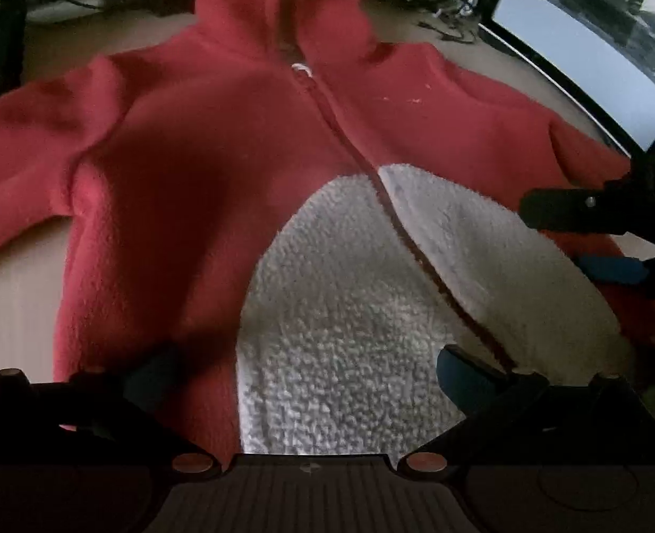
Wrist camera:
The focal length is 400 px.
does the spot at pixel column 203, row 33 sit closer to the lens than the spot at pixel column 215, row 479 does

Nope.

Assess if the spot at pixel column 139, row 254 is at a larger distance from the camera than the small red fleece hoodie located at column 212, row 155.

Nope.

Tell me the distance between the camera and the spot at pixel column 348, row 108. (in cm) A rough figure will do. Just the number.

25

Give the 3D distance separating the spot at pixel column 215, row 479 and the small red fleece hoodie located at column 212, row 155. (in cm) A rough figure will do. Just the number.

18

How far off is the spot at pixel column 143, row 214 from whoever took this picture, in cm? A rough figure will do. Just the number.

16

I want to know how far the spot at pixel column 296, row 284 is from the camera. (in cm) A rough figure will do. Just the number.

17

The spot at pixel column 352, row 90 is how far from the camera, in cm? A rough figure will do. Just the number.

27

